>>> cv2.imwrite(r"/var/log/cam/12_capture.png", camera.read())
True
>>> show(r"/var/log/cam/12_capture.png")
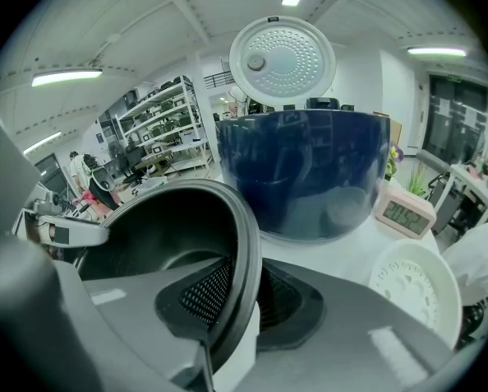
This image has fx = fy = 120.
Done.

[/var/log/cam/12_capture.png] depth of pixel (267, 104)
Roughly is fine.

11 inches

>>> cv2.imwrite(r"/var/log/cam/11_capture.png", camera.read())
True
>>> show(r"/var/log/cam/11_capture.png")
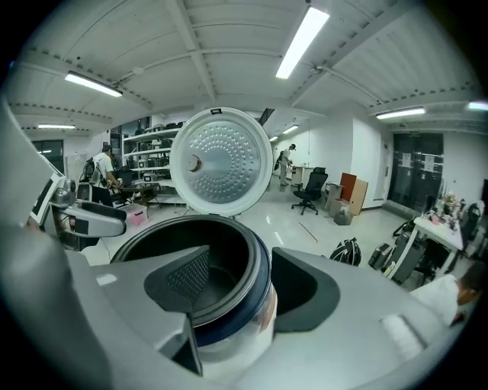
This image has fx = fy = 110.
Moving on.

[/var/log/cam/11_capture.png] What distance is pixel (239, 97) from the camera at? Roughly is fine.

98 inches

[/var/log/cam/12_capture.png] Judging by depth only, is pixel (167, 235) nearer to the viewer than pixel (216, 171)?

yep

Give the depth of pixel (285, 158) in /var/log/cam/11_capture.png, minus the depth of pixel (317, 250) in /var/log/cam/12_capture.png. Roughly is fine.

148 inches

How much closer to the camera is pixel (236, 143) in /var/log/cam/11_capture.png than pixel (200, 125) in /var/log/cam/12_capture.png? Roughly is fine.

85 inches

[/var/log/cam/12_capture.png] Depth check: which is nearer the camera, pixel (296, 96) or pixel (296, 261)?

pixel (296, 261)

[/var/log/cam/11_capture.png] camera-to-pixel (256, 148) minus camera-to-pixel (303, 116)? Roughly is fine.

-121 inches

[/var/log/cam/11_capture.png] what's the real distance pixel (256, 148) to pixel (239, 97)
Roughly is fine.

126 inches

